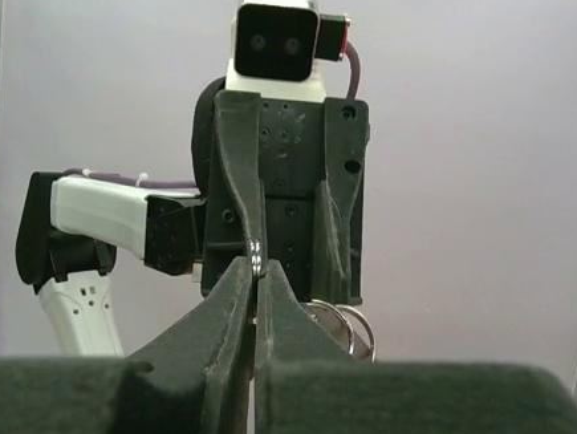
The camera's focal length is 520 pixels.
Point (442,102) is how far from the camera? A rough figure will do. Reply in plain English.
Depth: 0.81 metres.
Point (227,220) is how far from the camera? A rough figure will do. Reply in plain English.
Depth: 0.24 metres.
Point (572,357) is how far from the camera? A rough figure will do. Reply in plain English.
Depth: 0.94 metres.
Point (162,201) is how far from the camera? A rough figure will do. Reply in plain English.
Depth: 0.39 metres.
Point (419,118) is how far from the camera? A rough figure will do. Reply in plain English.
Depth: 0.81 metres.
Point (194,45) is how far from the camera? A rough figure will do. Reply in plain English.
Depth: 0.73 metres.
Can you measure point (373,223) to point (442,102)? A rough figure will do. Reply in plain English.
The distance is about 0.22 metres.
